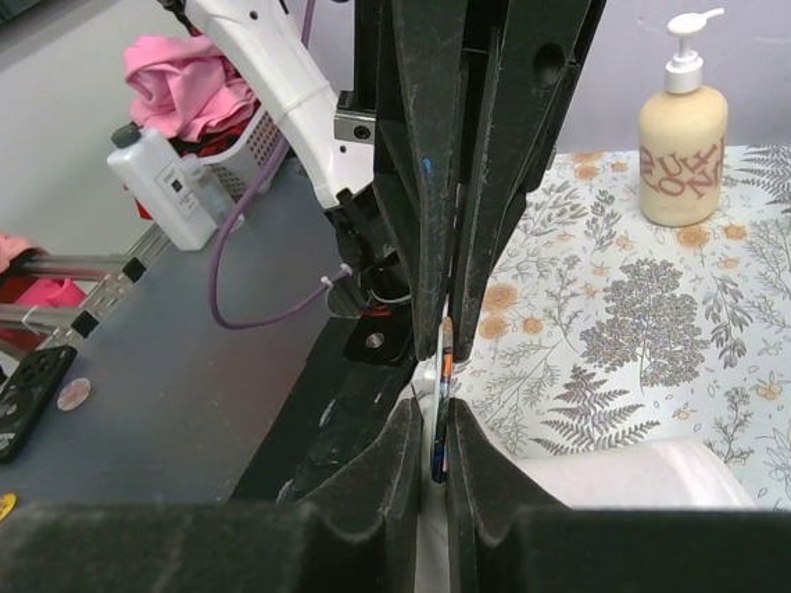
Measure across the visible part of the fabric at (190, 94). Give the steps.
True span ≈ 13.9 cm
Edges: (190, 38), (190, 140)
Span in pixels = 140 − 38 = 102 px
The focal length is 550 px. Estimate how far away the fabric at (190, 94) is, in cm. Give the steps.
Depth = focal length × true span / span in pixels = 550 × 13.9 / 102 = 75.0 cm
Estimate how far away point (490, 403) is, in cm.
48.2
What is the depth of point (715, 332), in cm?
46.5
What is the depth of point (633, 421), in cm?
43.3
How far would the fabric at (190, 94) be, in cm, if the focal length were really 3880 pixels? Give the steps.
Depth = focal length × true span / span in pixels = 3880 × 13.9 / 102 = 528.7 cm
